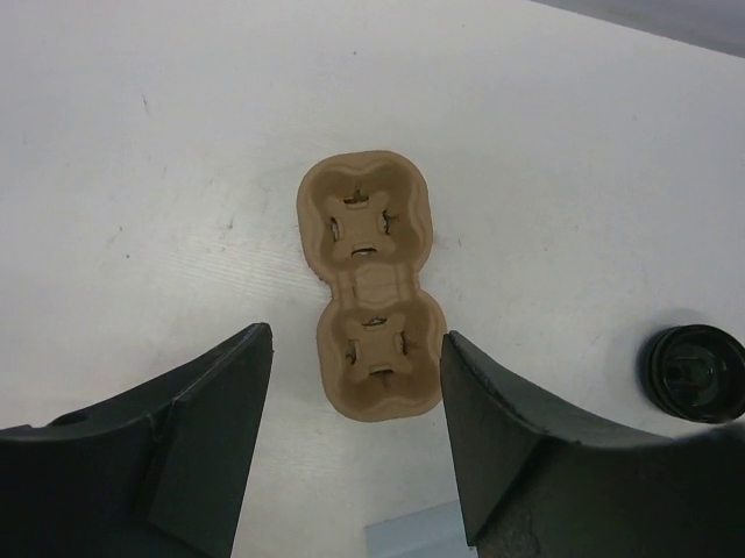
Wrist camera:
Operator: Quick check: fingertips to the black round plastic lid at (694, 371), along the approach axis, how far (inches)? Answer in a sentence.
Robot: The forward offset of the black round plastic lid at (694, 371) from the gripper's fingertips along the gripper's pointing direction is 5.2 in.
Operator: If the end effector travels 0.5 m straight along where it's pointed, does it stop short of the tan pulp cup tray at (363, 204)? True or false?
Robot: false
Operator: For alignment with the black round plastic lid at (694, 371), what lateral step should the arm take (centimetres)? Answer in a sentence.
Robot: The left-right offset of the black round plastic lid at (694, 371) with respect to the end effector is 31.1 cm to the right.
